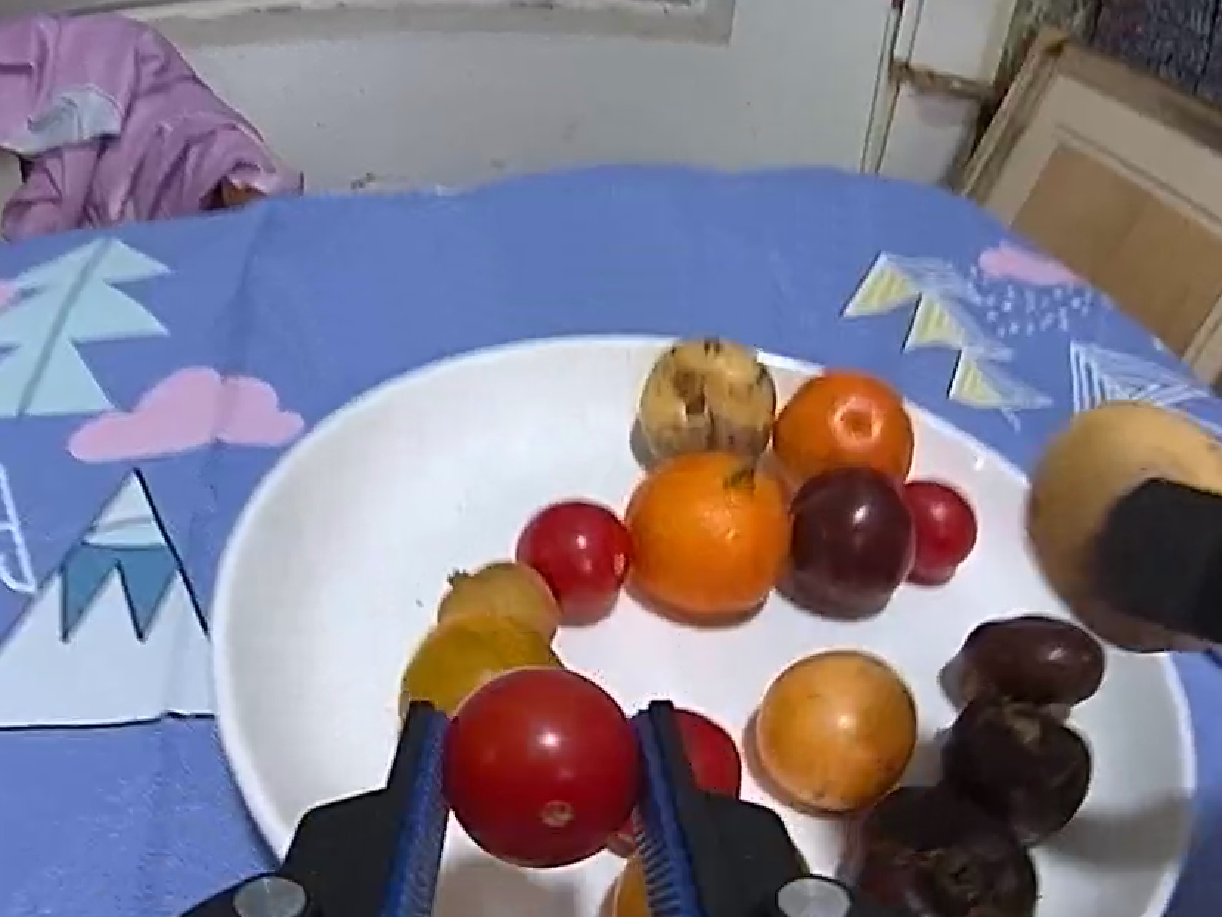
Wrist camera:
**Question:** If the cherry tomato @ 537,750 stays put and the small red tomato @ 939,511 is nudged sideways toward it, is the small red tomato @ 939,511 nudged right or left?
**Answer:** left

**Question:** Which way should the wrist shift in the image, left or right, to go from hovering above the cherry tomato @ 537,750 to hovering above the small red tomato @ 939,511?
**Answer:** right

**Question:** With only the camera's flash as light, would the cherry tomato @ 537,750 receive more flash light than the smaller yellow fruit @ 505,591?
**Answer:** yes

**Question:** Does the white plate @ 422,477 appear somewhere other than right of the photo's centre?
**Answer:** yes

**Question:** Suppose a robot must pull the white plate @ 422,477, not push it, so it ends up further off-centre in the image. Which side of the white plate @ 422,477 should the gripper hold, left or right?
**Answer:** left

